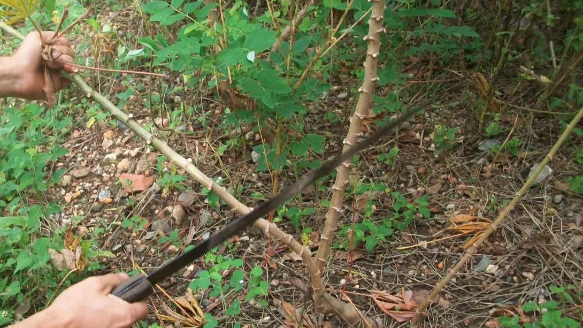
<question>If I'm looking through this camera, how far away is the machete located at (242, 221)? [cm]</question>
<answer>77.4</answer>
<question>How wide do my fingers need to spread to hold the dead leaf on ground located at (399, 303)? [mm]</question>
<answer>81</answer>
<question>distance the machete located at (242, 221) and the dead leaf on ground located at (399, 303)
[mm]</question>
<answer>442</answer>
